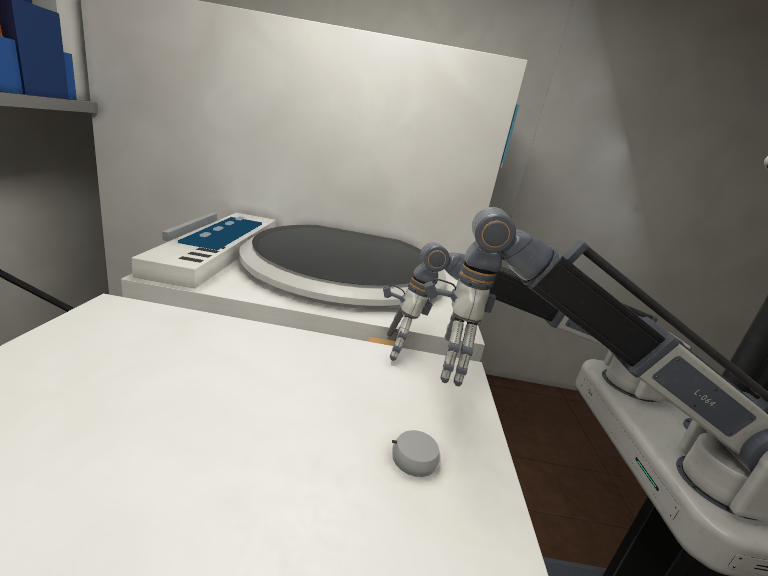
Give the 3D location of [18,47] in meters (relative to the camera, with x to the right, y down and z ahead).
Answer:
(-1.186, -0.780, 1.275)

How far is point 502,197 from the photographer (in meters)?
2.49

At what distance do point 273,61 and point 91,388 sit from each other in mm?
1338

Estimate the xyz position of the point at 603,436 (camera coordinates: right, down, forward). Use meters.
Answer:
(1.399, 0.946, 2.504)

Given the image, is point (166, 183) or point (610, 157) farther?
point (610, 157)

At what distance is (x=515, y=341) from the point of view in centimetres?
284.9

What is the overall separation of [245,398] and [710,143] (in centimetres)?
288.4

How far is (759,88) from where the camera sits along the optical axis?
7.195 feet

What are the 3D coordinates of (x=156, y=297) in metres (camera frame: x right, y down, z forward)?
(-0.640, 0.027, 1.106)

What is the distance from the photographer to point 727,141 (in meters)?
2.30

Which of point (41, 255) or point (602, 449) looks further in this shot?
point (602, 449)

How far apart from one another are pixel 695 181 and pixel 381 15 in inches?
82.86

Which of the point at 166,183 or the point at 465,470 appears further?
the point at 166,183

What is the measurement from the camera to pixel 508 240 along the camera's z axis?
2.015ft

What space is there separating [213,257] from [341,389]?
0.65 metres

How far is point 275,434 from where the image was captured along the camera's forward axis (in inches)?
26.45

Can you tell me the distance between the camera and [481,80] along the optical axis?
1.49m

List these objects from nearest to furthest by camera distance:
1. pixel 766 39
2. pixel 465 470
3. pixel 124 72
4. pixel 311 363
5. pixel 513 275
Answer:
pixel 465 470
pixel 311 363
pixel 513 275
pixel 124 72
pixel 766 39

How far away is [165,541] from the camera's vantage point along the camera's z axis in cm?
48.2

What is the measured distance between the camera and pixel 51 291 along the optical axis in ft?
6.81

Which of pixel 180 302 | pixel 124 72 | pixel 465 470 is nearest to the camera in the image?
pixel 465 470

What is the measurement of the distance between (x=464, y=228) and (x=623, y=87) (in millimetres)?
1447

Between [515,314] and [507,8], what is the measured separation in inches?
72.46
